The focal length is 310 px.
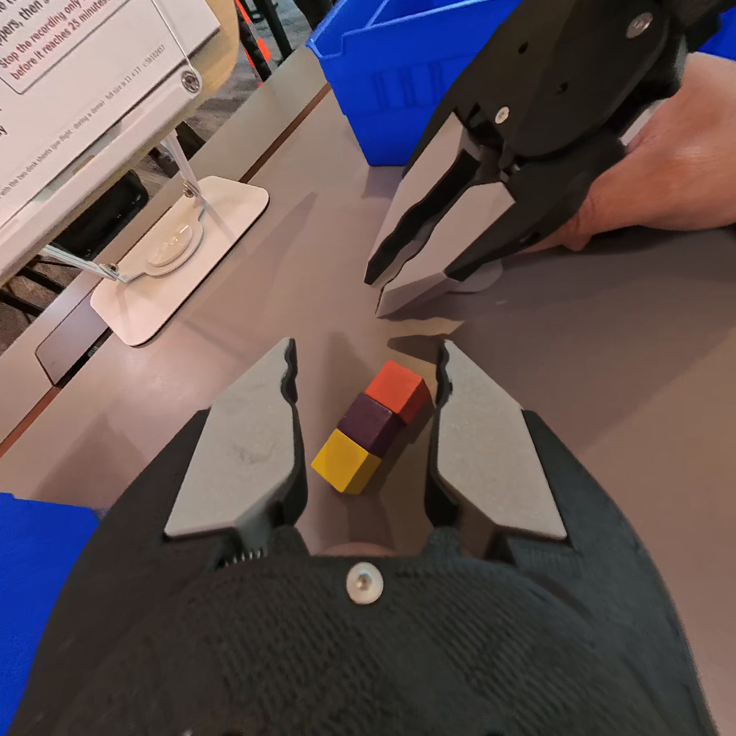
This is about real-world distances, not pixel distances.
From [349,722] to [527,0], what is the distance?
0.697 ft

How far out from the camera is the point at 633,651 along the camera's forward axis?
46 millimetres

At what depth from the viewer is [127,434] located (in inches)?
10.54

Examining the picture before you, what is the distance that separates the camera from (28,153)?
0.647 feet

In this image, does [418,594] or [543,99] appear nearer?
[418,594]

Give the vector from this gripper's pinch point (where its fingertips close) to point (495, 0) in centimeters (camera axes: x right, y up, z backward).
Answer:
(6.8, 18.1, -1.1)

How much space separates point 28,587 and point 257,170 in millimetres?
429

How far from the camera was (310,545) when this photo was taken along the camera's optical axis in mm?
179

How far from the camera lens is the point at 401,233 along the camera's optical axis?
0.18m

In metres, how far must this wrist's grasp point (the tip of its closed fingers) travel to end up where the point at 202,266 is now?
0.27

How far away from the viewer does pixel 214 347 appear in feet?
0.91

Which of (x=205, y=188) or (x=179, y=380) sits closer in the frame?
(x=179, y=380)

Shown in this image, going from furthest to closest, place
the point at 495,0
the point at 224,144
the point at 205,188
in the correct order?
the point at 224,144 → the point at 205,188 → the point at 495,0

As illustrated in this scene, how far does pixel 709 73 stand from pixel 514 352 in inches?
5.13

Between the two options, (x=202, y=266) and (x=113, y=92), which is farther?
(x=202, y=266)

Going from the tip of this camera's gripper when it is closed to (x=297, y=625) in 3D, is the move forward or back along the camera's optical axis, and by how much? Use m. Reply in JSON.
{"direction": "back", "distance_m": 0.108}

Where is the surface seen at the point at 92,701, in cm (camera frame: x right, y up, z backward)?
(-3.5, -4.2, -3.9)

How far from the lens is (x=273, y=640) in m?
0.04

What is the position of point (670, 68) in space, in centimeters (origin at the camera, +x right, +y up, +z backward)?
(8.8, 8.7, -9.0)

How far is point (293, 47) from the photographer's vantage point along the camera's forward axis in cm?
267.5

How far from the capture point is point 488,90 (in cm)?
13.2

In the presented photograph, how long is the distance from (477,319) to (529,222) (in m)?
0.09

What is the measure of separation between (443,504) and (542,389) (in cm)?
13.0

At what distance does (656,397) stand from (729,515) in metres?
0.05

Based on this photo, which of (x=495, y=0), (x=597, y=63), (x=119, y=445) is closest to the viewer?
(x=597, y=63)

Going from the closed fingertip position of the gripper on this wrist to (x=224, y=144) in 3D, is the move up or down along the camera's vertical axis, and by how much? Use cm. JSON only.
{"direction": "up", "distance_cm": 31.6}

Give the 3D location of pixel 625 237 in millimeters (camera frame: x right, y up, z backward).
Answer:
(160, 81, -192)
